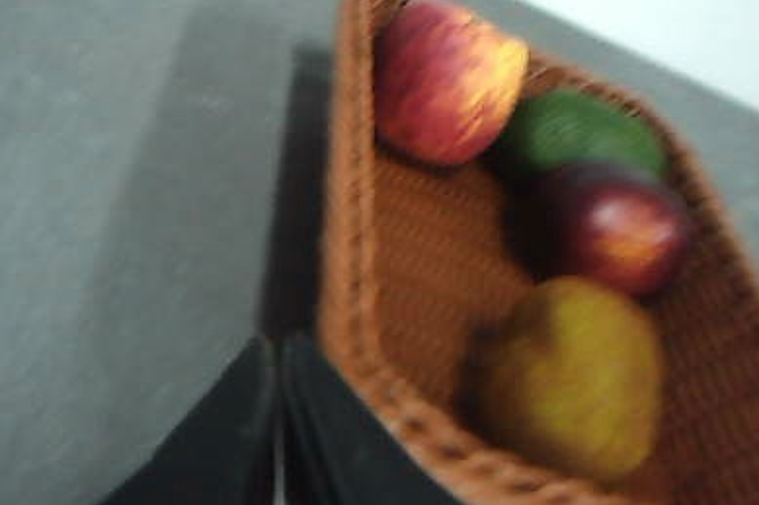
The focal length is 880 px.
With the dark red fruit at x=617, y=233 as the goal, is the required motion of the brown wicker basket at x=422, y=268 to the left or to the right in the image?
Right.
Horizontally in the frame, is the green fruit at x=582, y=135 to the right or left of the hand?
Right.
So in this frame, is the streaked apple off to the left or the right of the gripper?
Right.
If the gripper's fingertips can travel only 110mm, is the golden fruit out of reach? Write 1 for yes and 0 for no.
1
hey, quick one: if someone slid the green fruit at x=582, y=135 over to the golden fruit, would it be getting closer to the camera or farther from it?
Closer.
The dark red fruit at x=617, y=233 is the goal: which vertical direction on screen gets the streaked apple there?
Down.
